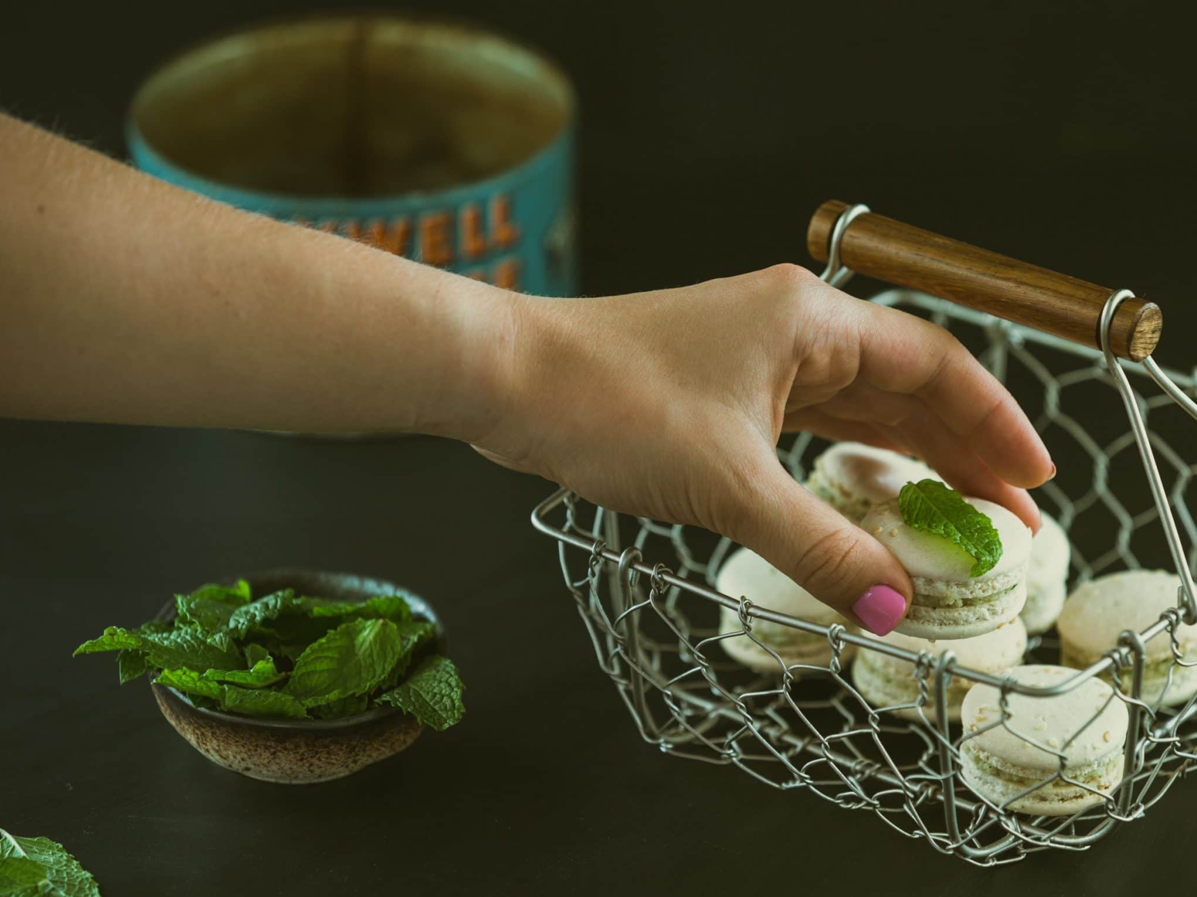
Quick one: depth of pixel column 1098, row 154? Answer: Roughly 948 mm
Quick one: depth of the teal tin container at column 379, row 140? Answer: Roughly 879 mm
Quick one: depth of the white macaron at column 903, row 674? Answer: Roughly 633 mm
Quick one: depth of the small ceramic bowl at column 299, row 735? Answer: Roughly 607 mm
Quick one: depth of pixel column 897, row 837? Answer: Roughly 617 mm
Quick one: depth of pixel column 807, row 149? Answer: Roughly 970 mm
